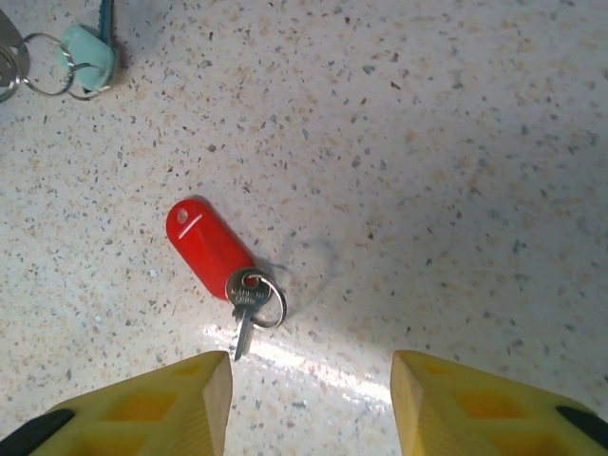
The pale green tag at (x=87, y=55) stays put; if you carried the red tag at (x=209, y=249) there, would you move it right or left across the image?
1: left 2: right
1

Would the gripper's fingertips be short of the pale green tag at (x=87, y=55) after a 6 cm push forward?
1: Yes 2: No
1

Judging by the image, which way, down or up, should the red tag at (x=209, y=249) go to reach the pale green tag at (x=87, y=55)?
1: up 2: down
1

